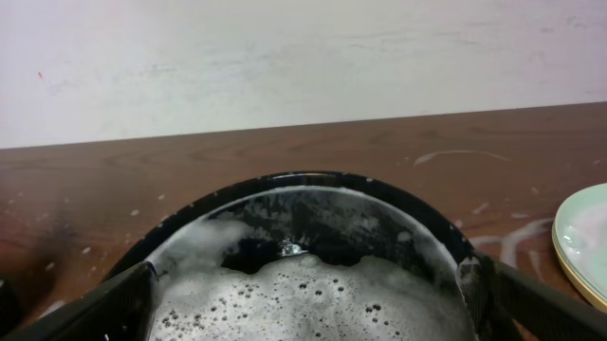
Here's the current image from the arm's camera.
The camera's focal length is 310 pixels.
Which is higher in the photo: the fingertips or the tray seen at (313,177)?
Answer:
In the photo, the tray seen at (313,177) appears higher than the fingertips.
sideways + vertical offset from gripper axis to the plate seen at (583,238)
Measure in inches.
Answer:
Move the gripper 10.4in right and 4.2in down.
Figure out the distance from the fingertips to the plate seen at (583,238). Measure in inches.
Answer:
roughly 13.0in
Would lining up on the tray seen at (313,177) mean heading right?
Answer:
Yep.
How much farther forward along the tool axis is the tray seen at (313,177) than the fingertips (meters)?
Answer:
Around 0.306m to go.
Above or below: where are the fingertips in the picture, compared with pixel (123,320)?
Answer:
The fingertips appear above pixel (123,320) in the picture.
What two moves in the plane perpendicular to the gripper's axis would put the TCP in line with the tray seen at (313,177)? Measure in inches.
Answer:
It's 0.6in right and 4.5in down in the gripper's frame.
